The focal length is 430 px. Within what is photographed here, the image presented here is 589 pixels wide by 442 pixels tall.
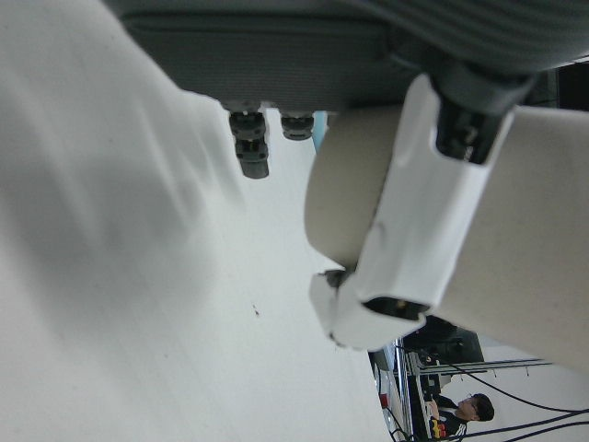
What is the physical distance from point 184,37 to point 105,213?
4.58 inches

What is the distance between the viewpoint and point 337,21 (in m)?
0.075

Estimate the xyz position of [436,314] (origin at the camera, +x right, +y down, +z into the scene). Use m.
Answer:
(0.035, 0.024, 0.106)

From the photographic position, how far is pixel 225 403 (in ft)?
0.794

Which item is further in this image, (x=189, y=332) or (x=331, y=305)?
(x=189, y=332)

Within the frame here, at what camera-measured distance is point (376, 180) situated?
0.322 ft

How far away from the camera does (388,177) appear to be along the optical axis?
0.283 feet

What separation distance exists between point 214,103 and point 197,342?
0.527ft

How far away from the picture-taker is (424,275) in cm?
8.5

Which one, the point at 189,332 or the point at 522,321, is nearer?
the point at 522,321

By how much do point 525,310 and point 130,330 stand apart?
0.493 feet

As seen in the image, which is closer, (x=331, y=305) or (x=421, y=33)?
(x=421, y=33)

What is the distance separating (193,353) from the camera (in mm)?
220

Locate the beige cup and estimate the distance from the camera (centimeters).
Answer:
(368, 176), 9.9 centimeters

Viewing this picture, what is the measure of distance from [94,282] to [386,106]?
0.129 metres

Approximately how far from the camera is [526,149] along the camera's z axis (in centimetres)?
9.1

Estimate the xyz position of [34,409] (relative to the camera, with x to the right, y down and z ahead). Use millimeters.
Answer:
(-82, 60, 133)

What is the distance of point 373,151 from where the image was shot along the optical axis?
0.099 m
